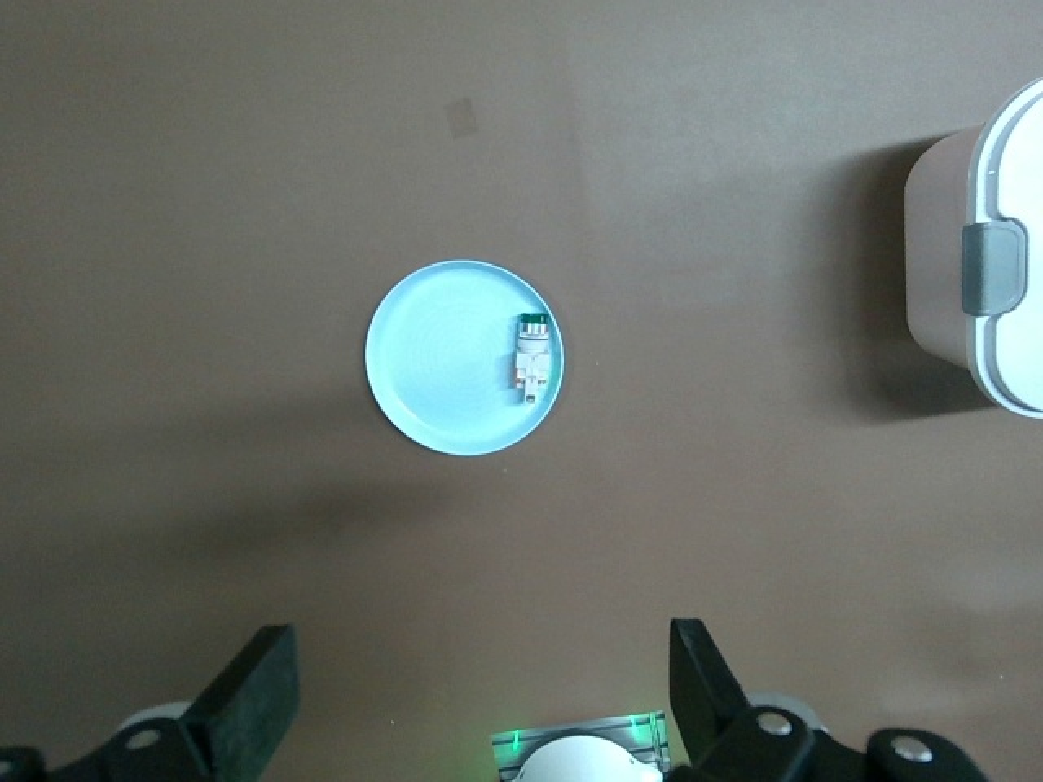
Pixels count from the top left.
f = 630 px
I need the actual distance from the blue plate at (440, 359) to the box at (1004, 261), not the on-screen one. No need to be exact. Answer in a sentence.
A string stretched from the blue plate at (440, 359) to the box at (1004, 261) would measure 0.45 m.

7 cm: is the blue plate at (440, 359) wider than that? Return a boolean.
True

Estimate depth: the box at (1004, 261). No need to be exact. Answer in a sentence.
The box at (1004, 261) appears at a camera distance of 0.43 m.

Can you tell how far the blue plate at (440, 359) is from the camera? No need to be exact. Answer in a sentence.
The blue plate at (440, 359) has a depth from the camera of 0.60 m.

